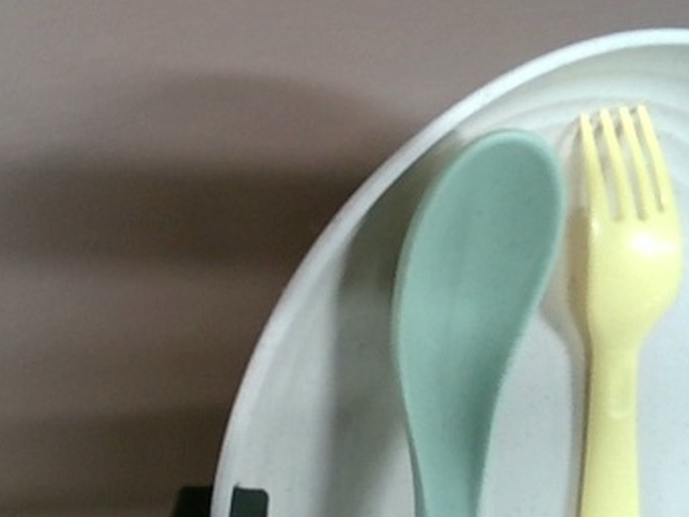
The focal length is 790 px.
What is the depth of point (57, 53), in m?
0.221
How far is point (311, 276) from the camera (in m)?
0.152
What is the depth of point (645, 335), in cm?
19.2
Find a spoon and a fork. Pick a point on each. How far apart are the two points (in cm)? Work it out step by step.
Spoon: at (477, 258), depth: about 16.1 cm
Fork: at (635, 228), depth: about 17.9 cm
Difference across the image: about 4.2 cm
Depth difference = 17.9 - 16.1 = 1.8 cm
Straight-line distance = sqrt(difference across the image^2 + depth difference^2) = sqrt(4.2^2 + 1.8^2) = 4.6 cm
